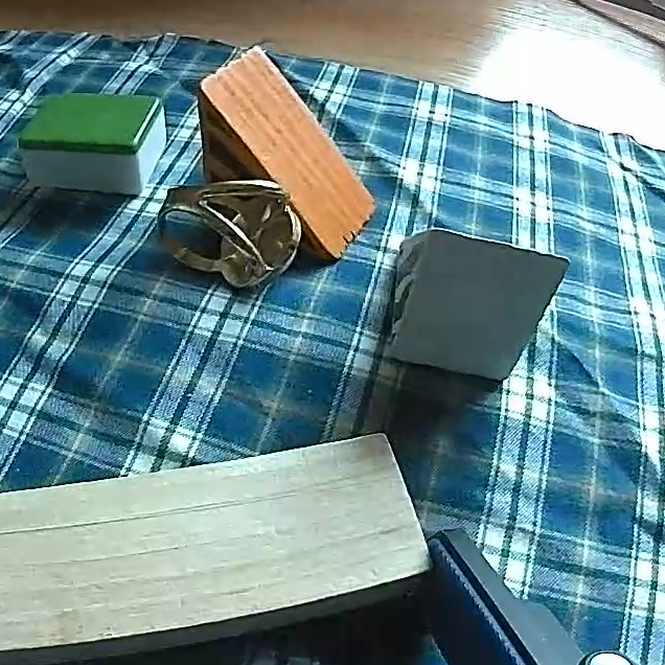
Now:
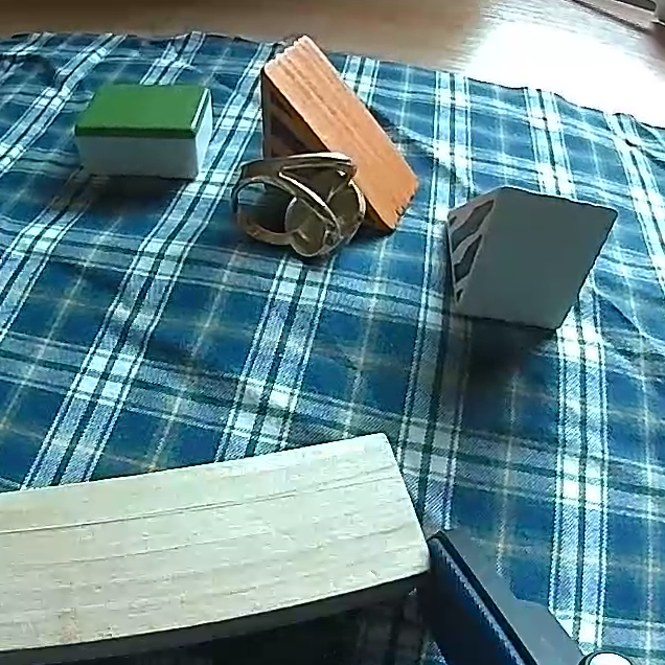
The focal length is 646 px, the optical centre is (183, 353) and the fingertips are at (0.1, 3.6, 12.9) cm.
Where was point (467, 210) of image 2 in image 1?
[411, 245]
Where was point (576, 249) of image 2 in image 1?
[522, 295]
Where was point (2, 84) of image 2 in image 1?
out of view
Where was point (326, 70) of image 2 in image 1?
[276, 85]
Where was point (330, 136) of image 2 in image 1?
[272, 157]
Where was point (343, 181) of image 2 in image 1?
[278, 208]
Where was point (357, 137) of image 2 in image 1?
[303, 158]
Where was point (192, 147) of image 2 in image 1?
[134, 163]
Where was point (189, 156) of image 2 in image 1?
[130, 172]
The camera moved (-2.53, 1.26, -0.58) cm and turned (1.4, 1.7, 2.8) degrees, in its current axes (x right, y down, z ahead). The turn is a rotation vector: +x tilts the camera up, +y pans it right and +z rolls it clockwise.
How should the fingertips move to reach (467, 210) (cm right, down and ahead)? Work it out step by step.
In image 1: (411, 245)
Lens distortion: too large to triangulate
Depth ≈ 15.0 cm
Right of the camera ≈ 7.2 cm
Down from the camera ≈ -3.6 cm
From the fingertips = (right, down, depth) − fingertips = (7.2, -3.6, 15.0) − (0.1, 3.6, 12.9) = (7.1, -7.2, 2.1) cm
Between the fingers? no
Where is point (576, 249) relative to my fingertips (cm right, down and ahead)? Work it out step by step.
In image 1: (522, 295)
Lens distortion: too large to triangulate
Depth ≈ 12.8 cm
Right of the camera ≈ 9.1 cm
Down from the camera ≈ -2.4 cm
From the fingertips = (right, down, depth) − fingertips = (9.1, -2.4, 12.8) − (0.1, 3.6, 12.9) = (9.0, -6.0, -0.1) cm
Between the fingers? no
